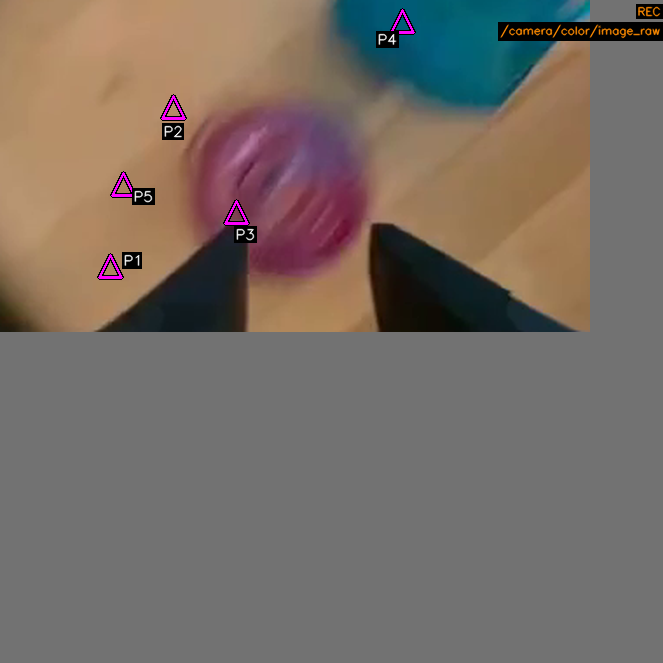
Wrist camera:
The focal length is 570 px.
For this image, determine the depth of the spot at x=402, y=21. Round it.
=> 17 cm
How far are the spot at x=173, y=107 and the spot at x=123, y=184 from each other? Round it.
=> 4 cm
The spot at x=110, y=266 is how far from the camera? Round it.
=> 26 cm
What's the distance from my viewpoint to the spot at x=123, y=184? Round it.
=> 25 cm
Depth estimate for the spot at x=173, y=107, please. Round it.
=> 26 cm
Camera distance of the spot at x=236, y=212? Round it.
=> 26 cm
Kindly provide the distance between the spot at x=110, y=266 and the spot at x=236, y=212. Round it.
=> 6 cm
